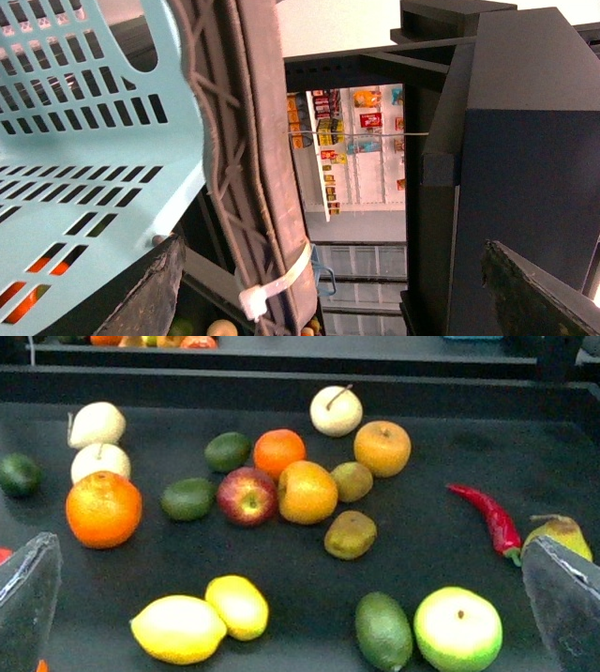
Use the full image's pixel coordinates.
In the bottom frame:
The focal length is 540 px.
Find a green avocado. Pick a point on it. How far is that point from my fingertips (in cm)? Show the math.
Where the fingertips would meet: pixel (285, 555), depth ≈ 10.0 cm
Green avocado: pixel (384, 632), depth ≈ 54.4 cm
Forward = object depth - fingertip depth = 54.4 - 10.0 = 44.4 cm
Right of the fingertips ≈ 13.5 cm
Down from the fingertips ≈ 17.9 cm
Distance = sqrt(forward^2 + right^2 + down^2) = sqrt(44.4^2 + 13.5^2 + 17.9^2) = 49.7 cm
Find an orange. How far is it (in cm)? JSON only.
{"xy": [104, 507], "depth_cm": 67.2}
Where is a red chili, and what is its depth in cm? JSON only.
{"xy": [488, 517], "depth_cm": 72.7}
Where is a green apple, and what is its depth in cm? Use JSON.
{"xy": [459, 632], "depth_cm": 52.0}
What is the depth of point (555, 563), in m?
0.09
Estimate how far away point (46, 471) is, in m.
0.86
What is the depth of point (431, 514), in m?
0.77
